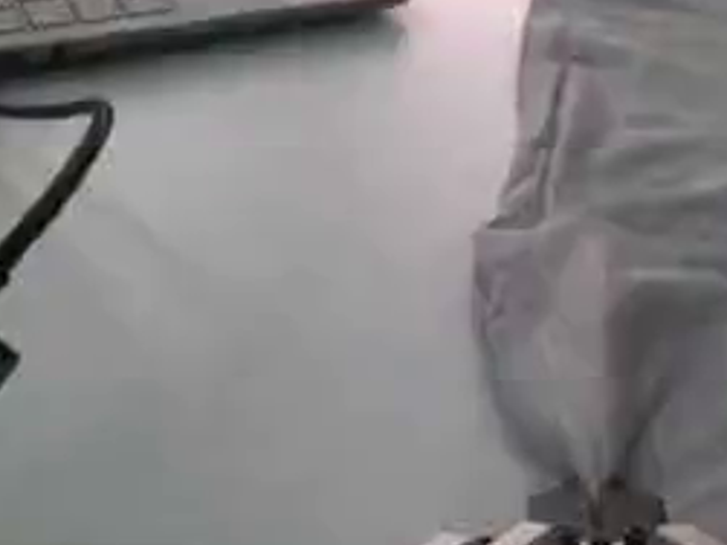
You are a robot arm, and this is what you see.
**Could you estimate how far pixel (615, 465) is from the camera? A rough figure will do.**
9 inches

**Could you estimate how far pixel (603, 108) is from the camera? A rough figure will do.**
15 inches

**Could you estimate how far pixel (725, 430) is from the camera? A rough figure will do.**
9 inches

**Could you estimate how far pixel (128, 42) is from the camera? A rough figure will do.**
16 inches

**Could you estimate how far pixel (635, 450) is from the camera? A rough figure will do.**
9 inches

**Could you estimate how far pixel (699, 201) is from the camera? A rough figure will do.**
13 inches

